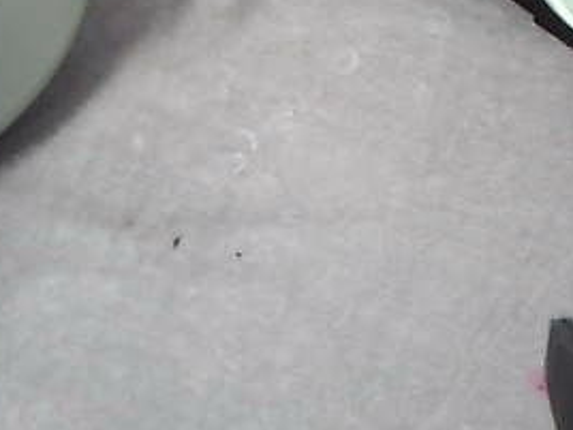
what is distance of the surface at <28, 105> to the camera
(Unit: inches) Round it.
17 in
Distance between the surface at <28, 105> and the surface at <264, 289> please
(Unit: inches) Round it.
5 in
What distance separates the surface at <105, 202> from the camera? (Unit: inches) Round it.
17 in
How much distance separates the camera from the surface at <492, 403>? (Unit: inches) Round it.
15 in
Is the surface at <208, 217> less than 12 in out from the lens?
no
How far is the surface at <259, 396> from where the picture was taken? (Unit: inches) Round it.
15 in
